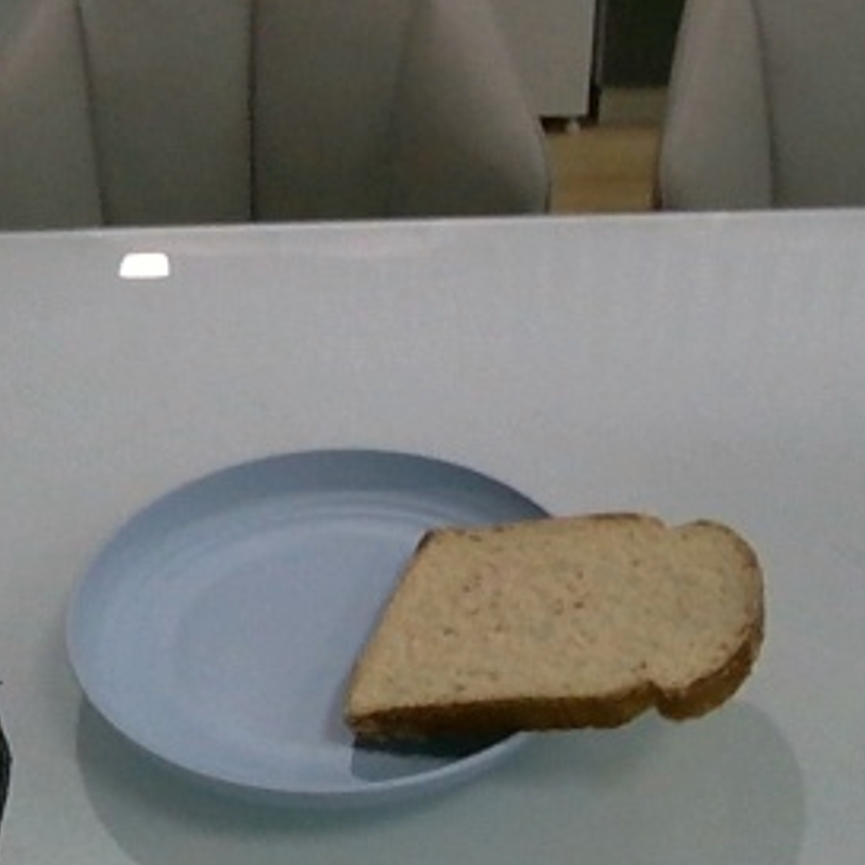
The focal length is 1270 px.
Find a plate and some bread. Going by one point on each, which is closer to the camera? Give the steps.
Plate: pixel (223, 613), depth ~ 49.9 cm
Bread: pixel (568, 619), depth ~ 43.4 cm
Compare the depths: 43.4 < 49.9
Answer: bread
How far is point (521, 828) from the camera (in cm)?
41.4
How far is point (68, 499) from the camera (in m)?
0.59
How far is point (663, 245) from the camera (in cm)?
82.5
